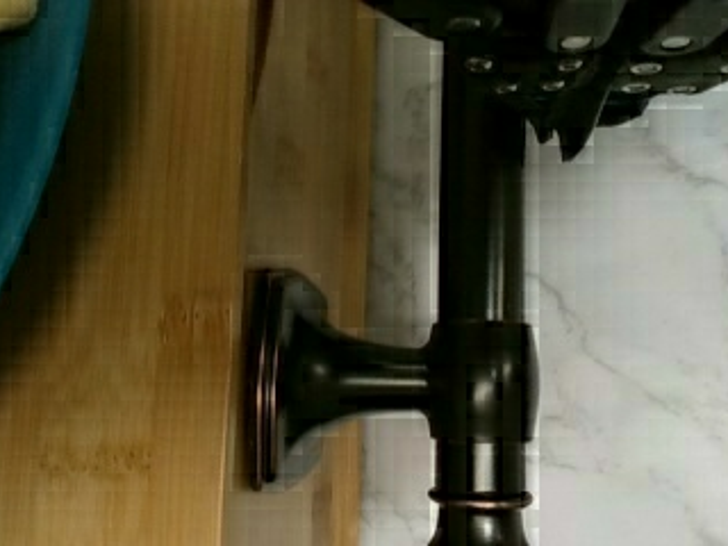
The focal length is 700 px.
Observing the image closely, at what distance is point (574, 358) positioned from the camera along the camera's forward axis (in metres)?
0.242

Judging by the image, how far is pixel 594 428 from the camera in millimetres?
238

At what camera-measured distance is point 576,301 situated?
0.245 metres

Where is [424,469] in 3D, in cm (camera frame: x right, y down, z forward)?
(2.1, 6.8, 24.3)

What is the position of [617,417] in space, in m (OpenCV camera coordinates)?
(0.087, 0.050, 0.237)

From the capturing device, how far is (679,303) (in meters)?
0.238

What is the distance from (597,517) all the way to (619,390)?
4.4cm

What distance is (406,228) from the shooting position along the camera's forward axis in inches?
9.90

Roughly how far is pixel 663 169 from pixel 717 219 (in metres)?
0.026

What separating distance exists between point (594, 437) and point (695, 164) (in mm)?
103

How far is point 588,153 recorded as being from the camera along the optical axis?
0.251m

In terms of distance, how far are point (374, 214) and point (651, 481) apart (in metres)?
0.133

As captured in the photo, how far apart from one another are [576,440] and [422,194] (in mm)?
102

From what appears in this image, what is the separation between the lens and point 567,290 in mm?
246

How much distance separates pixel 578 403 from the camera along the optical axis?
0.240 m

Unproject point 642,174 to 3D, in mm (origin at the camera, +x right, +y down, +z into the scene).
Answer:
(100, -36, 246)

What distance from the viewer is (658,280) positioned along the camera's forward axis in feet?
0.788
